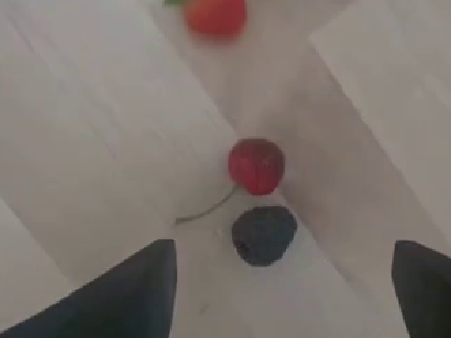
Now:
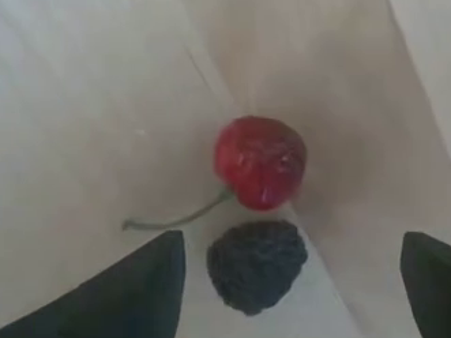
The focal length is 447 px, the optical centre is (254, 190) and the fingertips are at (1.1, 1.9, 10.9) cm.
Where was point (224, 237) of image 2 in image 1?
[239, 218]
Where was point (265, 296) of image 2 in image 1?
[270, 255]
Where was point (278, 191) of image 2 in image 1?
[270, 181]
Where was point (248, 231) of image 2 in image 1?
[254, 208]
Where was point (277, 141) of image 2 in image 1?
[265, 150]
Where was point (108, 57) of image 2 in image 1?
[154, 113]
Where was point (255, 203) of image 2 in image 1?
[255, 190]
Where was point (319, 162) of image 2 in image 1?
[297, 166]
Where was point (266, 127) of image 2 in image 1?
[257, 143]
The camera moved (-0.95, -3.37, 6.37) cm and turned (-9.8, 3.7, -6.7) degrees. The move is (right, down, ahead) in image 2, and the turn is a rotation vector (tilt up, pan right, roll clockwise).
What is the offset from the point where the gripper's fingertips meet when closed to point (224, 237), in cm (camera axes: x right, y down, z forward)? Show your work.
Same point in image 1: (239, 218)
Lens distortion: small
Without the rotation = (239, 218) rotated by (9.8, -3.7, 6.7) degrees = (211, 138)
Parallax in y = 138 - 237 = -99 px
Pixels from centre = 138 - 190 = -52 px
Depth = (focal length * move down - pixels from centre * move ahead) / parallax = (447 * (-3.37) - (-52) * 6.37) / (-99) = (-1506.39 - (-331.24)) / (-99) = -1175.15 / (-99) = 11.9 cm
Right of the camera = (x - centre x) * depth / focal length = (224 - 254) * 11.9 / 447 = -0.8 cm
Down from the camera = (y - centre y) * depth / focal length = (237 - 190) * 11.9 / 447 = 1.3 cm
From the fingertips = (right, down, depth) - fingertips = (-0.8, 1.3, 11.9) - (1.1, 1.9, 10.9) = (-1.9, -0.6, 1.0) cm
Between the fingers? maybe
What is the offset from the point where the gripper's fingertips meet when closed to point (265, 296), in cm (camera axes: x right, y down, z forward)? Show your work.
Same point in image 1: (270, 255)
Lens distortion: small
Without the rotation = (270, 255) rotated by (9.8, -3.7, 6.7) degrees = (238, 178)
Parallax in y = 178 - 296 = -118 px
Pixels from centre = 178 - 190 = -12 px
Depth = (focal length * move down - pixels from centre * move ahead) / parallax = (447 * (-3.37) - (-12) * 6.37) / (-118) = (-1506.39 - (-76.44)) / (-118) = -1429.95 / (-118) = 12.1 cm
Right of the camera = (x - centre x) * depth / focal length = (265 - 254) * 12.1 / 447 = 0.3 cm
Down from the camera = (y - centre y) * depth / focal length = (296 - 190) * 12.1 / 447 = 2.9 cm
From the fingertips = (right, down, depth) - fingertips = (0.3, 2.9, 12.1) - (1.1, 1.9, 10.9) = (-0.8, 1.0, 1.2) cm
Between the fingers? maybe
